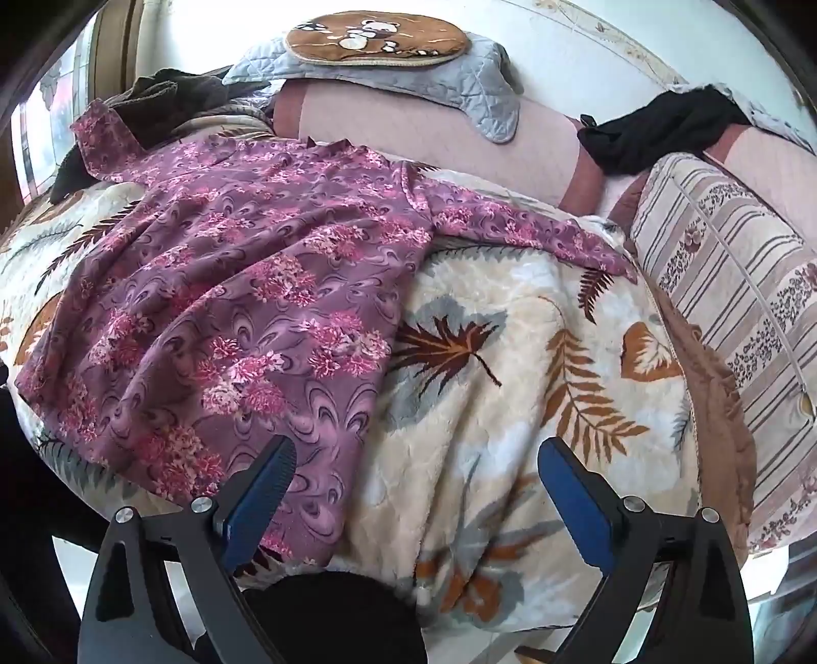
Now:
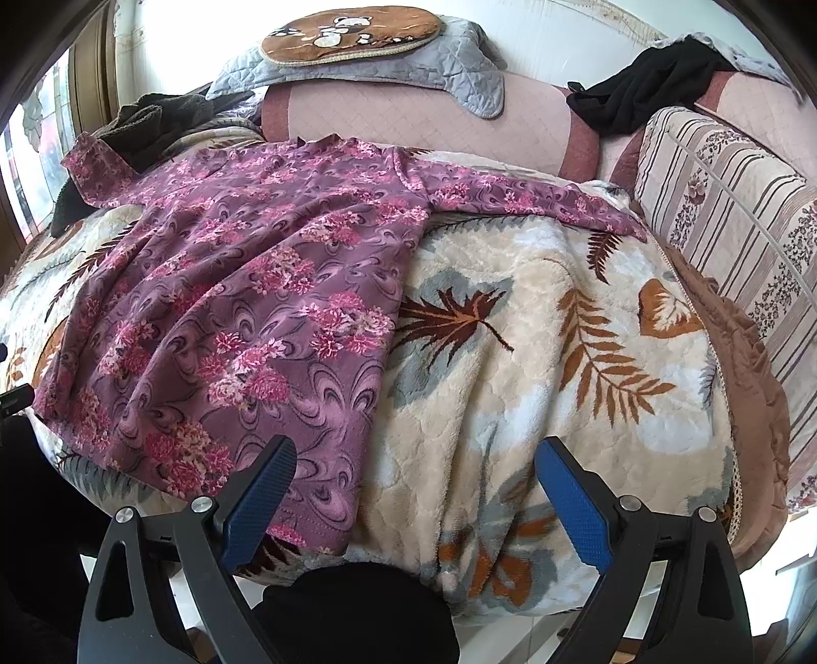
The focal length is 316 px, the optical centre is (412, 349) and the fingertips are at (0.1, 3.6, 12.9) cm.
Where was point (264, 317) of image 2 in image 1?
[262, 326]
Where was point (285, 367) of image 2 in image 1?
[282, 381]
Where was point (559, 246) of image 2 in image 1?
[553, 284]
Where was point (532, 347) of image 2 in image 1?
[520, 384]
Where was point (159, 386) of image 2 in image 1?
[153, 387]
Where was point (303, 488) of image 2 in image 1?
[293, 502]
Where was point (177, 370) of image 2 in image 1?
[173, 372]
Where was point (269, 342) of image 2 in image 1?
[267, 354]
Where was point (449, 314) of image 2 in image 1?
[443, 343]
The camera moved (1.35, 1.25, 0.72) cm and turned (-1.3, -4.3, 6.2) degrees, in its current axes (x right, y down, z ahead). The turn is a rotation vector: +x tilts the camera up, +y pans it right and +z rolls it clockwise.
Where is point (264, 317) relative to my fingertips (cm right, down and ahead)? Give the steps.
Same point in image 1: (262, 326)
Lens distortion: small
With the camera's turn undone = (262, 326) rotated by (1.3, 4.3, -6.2) degrees = (288, 334)
Shift in x = 288 - 264 = 24 px
Pixels from centre = 288 - 412 = -124 px
Depth = (focal length * move right - pixels from centre * move ahead) / shift = (316 * 1.35 - (-124) * 0.72) / 24 = (426.6 - (-89.28)) / 24 = 515.88 / 24 = 21.5 cm
Right of the camera: about -11.0 cm
Down from the camera: about -2.4 cm
From the fingertips = (right, down, depth) - fingertips = (-11.0, -2.4, 21.5) - (0.1, 3.6, 12.9) = (-11.1, -6.0, 8.6) cm
Between the fingers? no
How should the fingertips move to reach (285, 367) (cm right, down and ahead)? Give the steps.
Same point in image 1: (282, 381)
Lens distortion: small
With the camera's turn undone = (282, 381) rotated by (1.3, 4.3, -6.2) degrees = (313, 385)
Shift in x = 313 - 285 = 28 px
Pixels from centre = 313 - 412 = -99 px
Depth = (focal length * move right - pixels from centre * move ahead) / shift = (316 * 1.35 - (-99) * 0.72) / 28 = (426.6 - (-71.28)) / 28 = 497.88 / 28 = 17.8 cm
Right of the camera: about -7.6 cm
Down from the camera: about 1.1 cm
From the fingertips = (right, down, depth) - fingertips = (-7.6, 1.1, 17.8) - (0.1, 3.6, 12.9) = (-7.7, -2.5, 4.9) cm
Between the fingers? no
